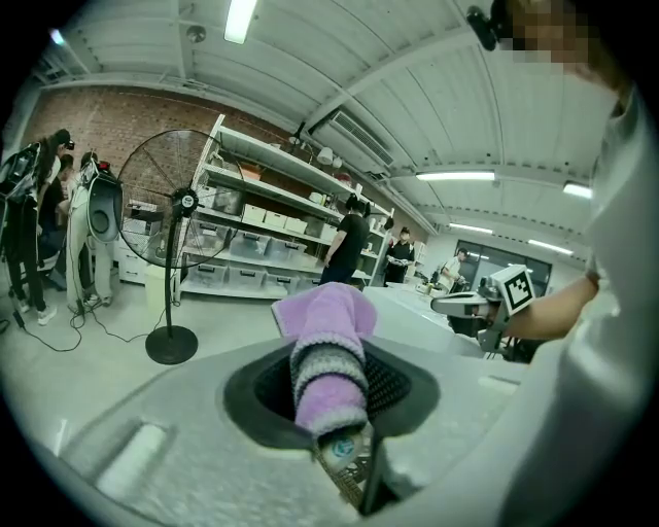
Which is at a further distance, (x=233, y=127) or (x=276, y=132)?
(x=276, y=132)

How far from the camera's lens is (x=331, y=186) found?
218.7 cm

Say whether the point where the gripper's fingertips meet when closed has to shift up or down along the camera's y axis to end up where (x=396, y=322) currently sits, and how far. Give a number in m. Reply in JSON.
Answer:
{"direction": "down", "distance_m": 0.158}

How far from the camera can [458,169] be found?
183.3 centimetres

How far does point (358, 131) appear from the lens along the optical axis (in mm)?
1770

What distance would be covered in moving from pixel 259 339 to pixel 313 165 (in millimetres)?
2519

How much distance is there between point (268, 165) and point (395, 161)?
2.274 metres

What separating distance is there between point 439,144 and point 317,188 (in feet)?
6.610

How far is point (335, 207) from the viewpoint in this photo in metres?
2.443

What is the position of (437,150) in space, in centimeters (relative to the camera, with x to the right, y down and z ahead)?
(166.4, -165.0, 180.7)

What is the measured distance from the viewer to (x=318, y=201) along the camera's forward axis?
6.818ft

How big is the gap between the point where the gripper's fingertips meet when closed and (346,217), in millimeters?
1646

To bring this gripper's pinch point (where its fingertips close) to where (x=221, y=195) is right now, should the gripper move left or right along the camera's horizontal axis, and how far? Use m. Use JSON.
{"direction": "left", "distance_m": 1.059}

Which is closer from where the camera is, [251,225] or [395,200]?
[251,225]

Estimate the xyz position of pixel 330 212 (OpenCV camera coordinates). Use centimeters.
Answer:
(2.1, -62.0, 205.4)

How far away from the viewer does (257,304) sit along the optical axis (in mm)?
1824

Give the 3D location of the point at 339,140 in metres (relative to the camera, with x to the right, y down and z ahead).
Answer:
(0.163, -1.772, 2.004)

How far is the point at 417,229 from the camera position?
4.725m

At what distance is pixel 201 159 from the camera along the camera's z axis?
1069mm

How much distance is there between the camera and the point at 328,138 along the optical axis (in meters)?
2.015

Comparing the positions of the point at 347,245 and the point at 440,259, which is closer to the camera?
the point at 347,245

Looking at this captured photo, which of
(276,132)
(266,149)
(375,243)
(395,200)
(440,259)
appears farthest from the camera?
(440,259)

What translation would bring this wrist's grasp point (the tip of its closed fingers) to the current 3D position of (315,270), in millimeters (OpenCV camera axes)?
(-186, 113, 2032)

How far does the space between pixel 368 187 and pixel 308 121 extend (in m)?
1.779

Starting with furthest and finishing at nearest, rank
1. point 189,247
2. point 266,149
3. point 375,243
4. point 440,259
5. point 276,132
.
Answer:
1. point 440,259
2. point 375,243
3. point 276,132
4. point 266,149
5. point 189,247

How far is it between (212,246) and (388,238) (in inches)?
113.07

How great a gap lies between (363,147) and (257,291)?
2566mm
